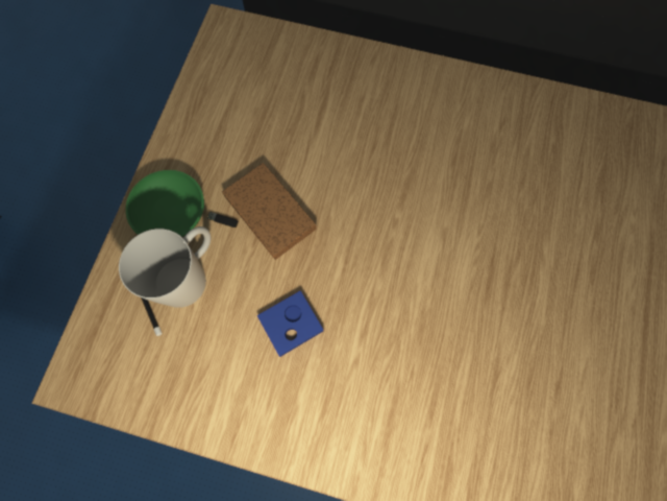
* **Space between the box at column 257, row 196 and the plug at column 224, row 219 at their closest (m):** 0.007 meters
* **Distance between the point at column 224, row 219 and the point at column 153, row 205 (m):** 0.118 meters
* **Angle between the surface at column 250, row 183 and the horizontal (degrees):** 0 deg
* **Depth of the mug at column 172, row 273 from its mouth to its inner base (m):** 0.104 meters
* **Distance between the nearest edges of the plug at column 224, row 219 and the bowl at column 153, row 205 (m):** 0.013 meters
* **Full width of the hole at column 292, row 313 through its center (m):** 0.025 meters
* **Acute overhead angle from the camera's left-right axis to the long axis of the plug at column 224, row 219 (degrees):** 18 deg
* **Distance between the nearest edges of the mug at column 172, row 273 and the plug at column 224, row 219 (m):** 0.047 meters
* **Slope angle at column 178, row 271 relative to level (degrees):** 0 deg
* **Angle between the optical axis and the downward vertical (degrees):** 18 deg
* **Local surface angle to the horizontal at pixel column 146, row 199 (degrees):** 35 deg
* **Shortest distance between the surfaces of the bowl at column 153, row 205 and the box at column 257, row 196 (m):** 0.029 meters
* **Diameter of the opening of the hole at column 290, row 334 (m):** 0.018 meters
